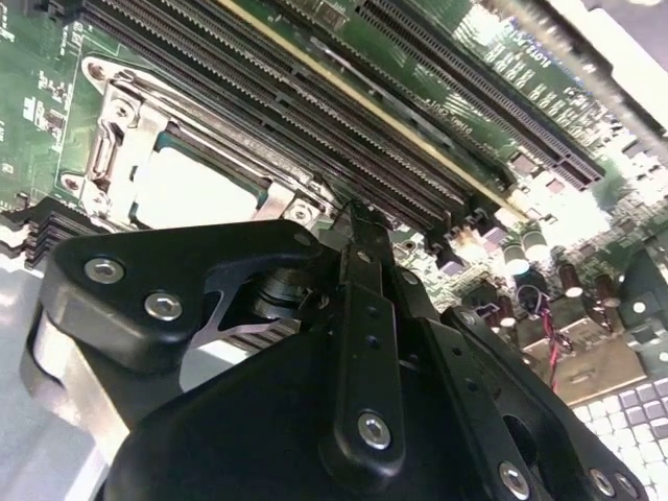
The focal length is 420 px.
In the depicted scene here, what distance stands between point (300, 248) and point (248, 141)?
0.169ft

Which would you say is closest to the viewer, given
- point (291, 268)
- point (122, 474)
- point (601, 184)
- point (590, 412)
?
point (122, 474)

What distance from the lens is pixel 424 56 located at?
0.357 feet

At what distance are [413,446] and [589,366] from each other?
13.1 centimetres

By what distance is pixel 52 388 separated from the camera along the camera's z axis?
7.6 cm

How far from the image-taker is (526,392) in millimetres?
96

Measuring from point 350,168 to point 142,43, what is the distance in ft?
0.245

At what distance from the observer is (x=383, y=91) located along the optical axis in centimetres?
12.5

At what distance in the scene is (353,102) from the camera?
127 millimetres

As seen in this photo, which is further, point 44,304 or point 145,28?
point 145,28

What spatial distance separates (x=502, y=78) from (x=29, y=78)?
0.503 ft

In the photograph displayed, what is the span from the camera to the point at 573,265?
0.161 m

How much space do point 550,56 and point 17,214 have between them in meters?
0.200

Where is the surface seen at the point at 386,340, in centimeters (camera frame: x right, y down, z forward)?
(1.1, 1.9, 8.4)

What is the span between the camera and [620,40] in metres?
0.104

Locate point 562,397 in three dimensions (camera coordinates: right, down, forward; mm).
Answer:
(95, 61, 169)

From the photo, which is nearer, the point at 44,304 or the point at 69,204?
the point at 44,304

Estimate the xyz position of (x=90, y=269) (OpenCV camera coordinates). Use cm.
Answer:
(-4.1, 0.4, 7.0)

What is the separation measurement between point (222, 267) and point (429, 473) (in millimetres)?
55

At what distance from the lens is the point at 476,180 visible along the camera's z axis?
137 mm

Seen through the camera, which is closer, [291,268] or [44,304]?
[44,304]

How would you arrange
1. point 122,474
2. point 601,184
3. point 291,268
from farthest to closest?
point 601,184
point 291,268
point 122,474

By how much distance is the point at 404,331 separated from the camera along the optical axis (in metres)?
0.104
